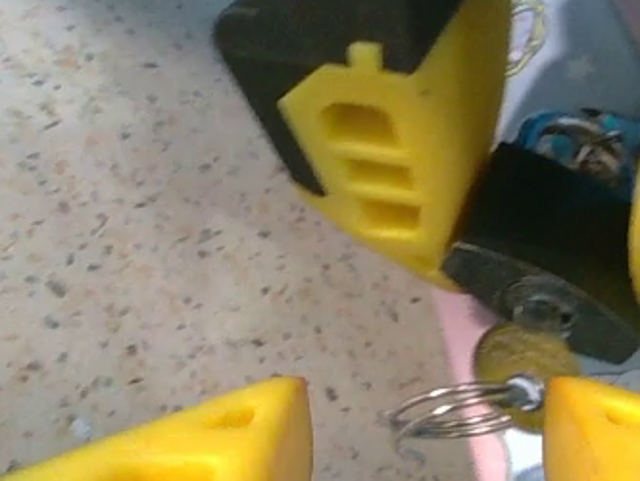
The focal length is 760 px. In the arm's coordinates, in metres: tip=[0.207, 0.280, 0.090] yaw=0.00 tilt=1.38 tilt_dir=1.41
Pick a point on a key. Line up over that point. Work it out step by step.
Key: pixel (527, 353)
Spot straight below the gripper: (427, 416)
Offset right in the picture: about 0.017 m
Offset up in the picture: about 0.015 m
Picture right, in the arm's axes = (cos(yaw), sin(yaw)) = (cos(0.00), sin(0.00)) = (1.000, 0.000)
Picture up, in the arm's axes = (-sin(yaw), cos(yaw)) = (0.000, 1.000)
Move = offset right * picture right + offset up * picture up = 0.017 * (1.000, 0.000) + 0.015 * (0.000, 1.000) = (0.017, 0.015) m
Target = tip + move = (0.207, 0.280) + (0.017, 0.015) = (0.224, 0.295) m
Length of the move = sqrt(0.017^2 + 0.015^2) = 0.023 m
Lined up before the move (within 0.02 m)? 0.023 >= 0.02, so no
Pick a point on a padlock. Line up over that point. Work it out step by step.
Padlock: pixel (552, 233)
Spot straight below the gripper: (427, 416)
Offset right in the picture: about 0.015 m
Offset up in the picture: about 0.031 m
Picture right, in the arm's axes = (cos(yaw), sin(yaw)) = (cos(0.00), sin(0.00)) = (1.000, 0.000)
Picture up, in the arm's axes = (-sin(yaw), cos(yaw)) = (0.000, 1.000)
Move = offset right * picture right + offset up * picture up = 0.015 * (1.000, 0.000) + 0.031 * (0.000, 1.000) = (0.015, 0.031) m
Target = tip + move = (0.207, 0.280) + (0.015, 0.031) = (0.222, 0.311) m
Length of the move = sqrt(0.015^2 + 0.031^2) = 0.034 m
Lined up before the move (within 0.02 m)? 0.034 >= 0.02, so no
